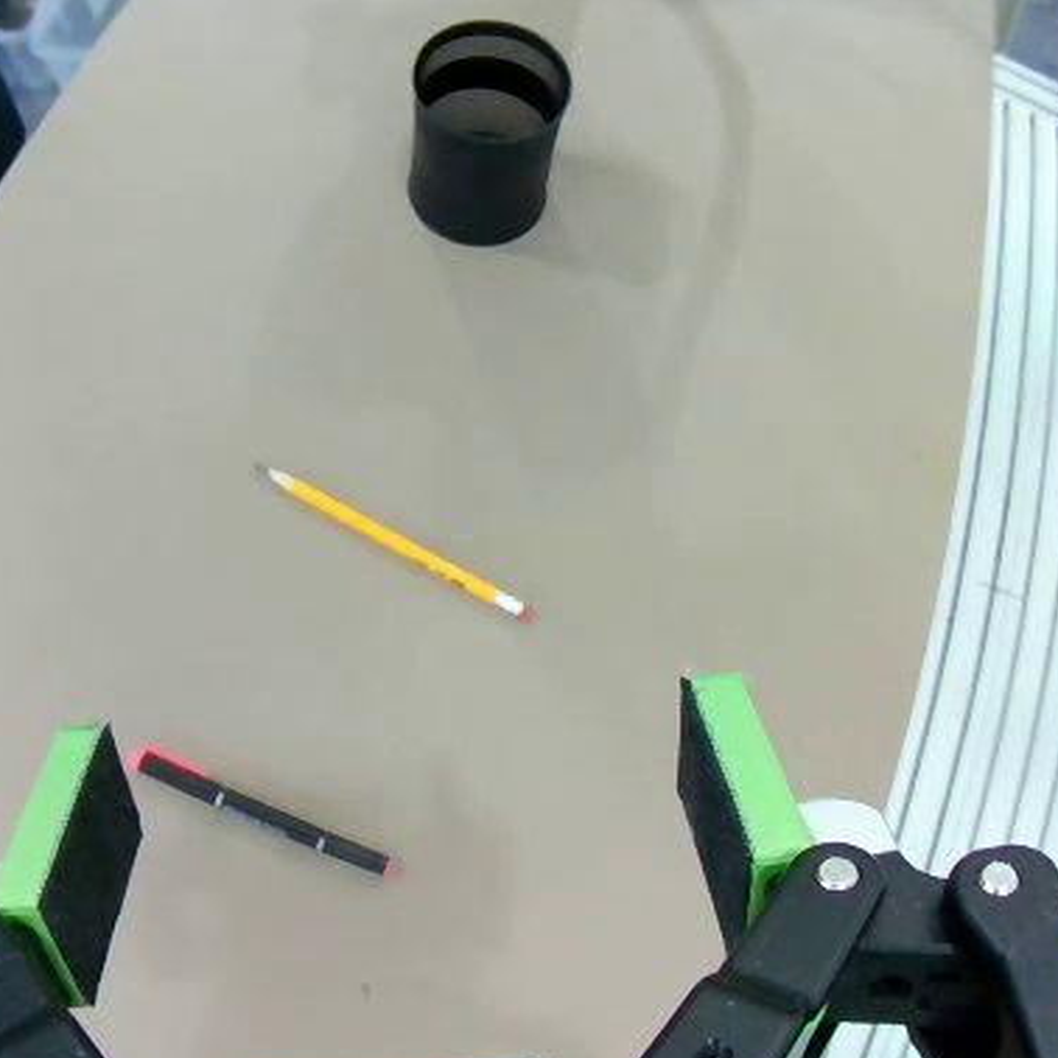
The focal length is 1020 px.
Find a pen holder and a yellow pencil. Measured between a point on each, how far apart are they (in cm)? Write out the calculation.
Pen holder: at (491, 88), depth ≈ 54.6 cm
Yellow pencil: at (292, 485), depth ≈ 52.1 cm
Offset across the image ≈ 24.6 cm
Depth offset = 54.6 − 52.1 = 2.5 cm
Total distance = √(offset across the image² + depth offset²) = √(24.6² + 2.5²) = 24.7 cm
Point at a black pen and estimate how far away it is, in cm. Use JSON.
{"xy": [169, 771], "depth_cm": 46.4}
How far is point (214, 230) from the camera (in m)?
0.579
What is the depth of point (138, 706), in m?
0.484
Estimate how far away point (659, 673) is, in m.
0.490
